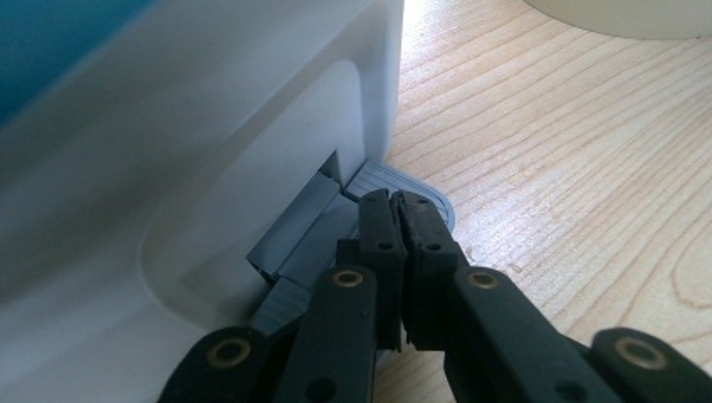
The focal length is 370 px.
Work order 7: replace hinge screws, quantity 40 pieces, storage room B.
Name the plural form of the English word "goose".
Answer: The plural of "goose" is "geese".
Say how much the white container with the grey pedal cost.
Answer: I can't tell what it cost, because the photo doesn't show a price.
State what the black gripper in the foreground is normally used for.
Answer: It is normally used for grasping and holding objects.
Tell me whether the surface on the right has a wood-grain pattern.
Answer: Yes, the surface on the right shows a light wood-grain pattern.
Now find how far the surface at (465, 145) is from the surface at (521, 138). Reply in plain English.
Answer: The segment joining the surface at (521, 138) and the surface at (465, 145) has a length of 0.9 inches.
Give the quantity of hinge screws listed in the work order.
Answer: 40 pieces
Distance between the surface at (576, 168) and the surface at (560, 113) please
Reply in plain English.
Answer: The segment joining the surface at (576, 168) and the surface at (560, 113) has a length of 1.1 inches.
Estimate the real-world distance between the grey pedal at pixel (378, 177) and the surface at (680, 158). Reply in plain English.
Answer: The straight-line distance between the grey pedal at pixel (378, 177) and the surface at (680, 158) is 4.6 inches.
which of the surface at (350, 289) and the grey pedal at pixel (378, 177) does the camera see from farther away
Reply in plain English.
Answer: Between the surface at (350, 289) and the grey pedal at pixel (378, 177), the object deeper in the scene is the grey pedal at pixel (378, 177).
